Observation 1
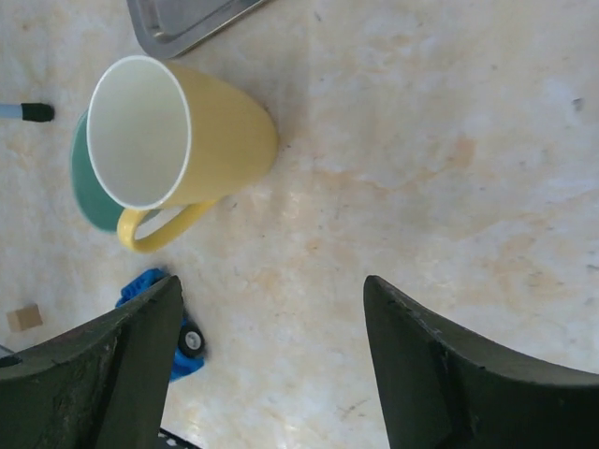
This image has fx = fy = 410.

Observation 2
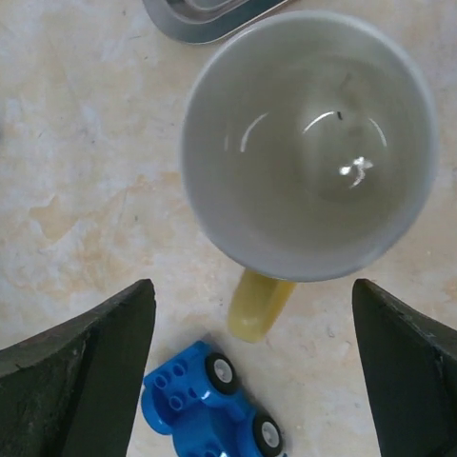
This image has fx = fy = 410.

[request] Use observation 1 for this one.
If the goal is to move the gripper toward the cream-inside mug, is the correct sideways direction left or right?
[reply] Left
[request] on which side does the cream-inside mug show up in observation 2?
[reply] Right
